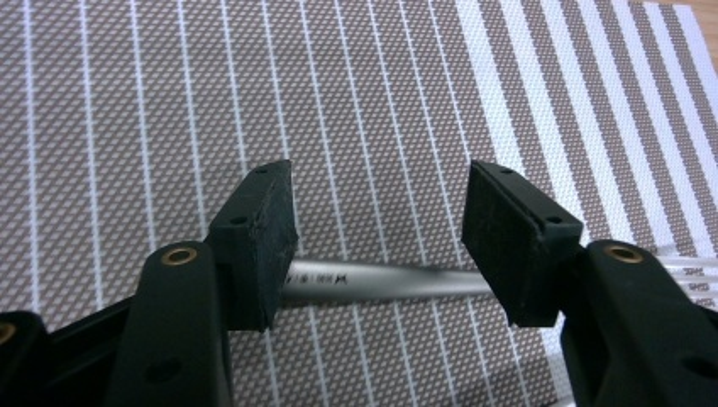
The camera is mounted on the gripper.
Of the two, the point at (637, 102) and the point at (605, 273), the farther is the point at (637, 102).
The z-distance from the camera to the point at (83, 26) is 0.104 meters.
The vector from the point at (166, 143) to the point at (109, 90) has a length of 0.021 meters.
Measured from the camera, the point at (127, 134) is 0.101 meters away.
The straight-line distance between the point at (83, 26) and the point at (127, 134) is 0.035 meters.
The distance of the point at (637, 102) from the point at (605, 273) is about 0.143 meters.
